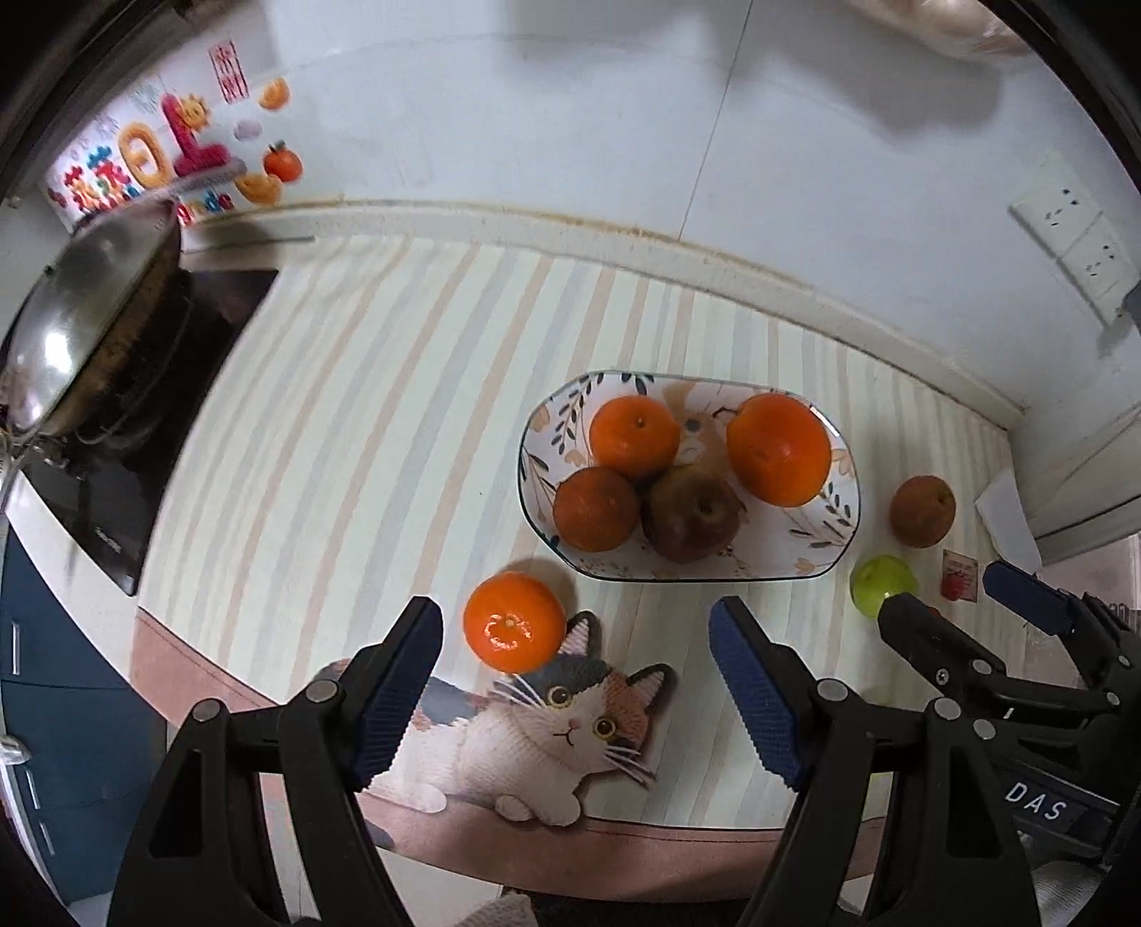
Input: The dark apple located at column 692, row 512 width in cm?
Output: 6.3 centimeters
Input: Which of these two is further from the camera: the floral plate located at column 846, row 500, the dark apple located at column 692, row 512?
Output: the floral plate
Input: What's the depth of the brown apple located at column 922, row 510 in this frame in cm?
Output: 29.0 centimeters
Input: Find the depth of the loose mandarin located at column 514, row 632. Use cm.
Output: 24.5 centimeters
